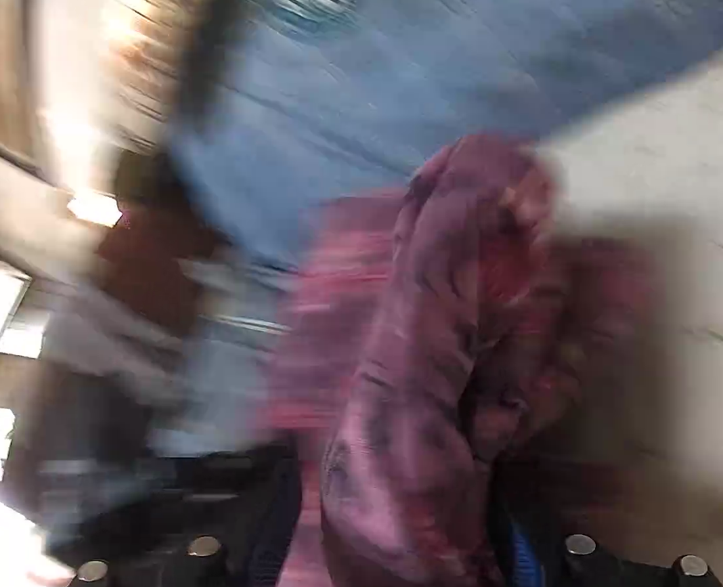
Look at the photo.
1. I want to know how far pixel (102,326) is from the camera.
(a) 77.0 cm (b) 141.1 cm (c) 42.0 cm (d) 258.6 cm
a
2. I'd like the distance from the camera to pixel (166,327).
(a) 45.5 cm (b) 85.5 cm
b
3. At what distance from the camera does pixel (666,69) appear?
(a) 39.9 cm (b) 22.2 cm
b
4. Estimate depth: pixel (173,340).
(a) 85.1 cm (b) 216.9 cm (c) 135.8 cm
a
